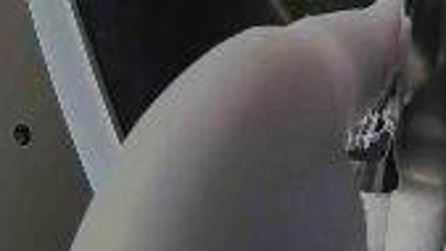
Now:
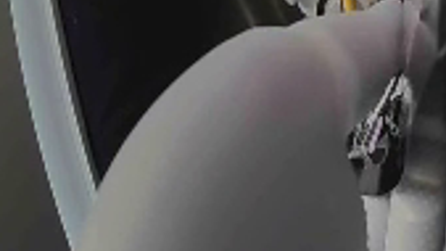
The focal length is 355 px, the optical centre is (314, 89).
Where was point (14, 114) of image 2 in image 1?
[53, 135]
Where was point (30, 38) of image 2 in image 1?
[59, 58]
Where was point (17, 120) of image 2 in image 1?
[55, 140]
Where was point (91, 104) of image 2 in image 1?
[126, 110]
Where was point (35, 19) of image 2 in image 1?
[62, 39]
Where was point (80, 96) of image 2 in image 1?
[115, 105]
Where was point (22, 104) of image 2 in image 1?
[59, 123]
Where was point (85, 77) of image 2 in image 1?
[118, 86]
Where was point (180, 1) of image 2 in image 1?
out of view
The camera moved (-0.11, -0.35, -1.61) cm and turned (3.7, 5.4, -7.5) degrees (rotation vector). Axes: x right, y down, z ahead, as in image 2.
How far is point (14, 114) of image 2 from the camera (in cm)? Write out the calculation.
In image 1: (53, 135)
Lens distortion: too large to triangulate
Depth by eye ≈ 119.8 cm
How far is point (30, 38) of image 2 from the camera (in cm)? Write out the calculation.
In image 1: (59, 58)
Lens distortion: too large to triangulate
Depth by eye ≈ 135.3 cm
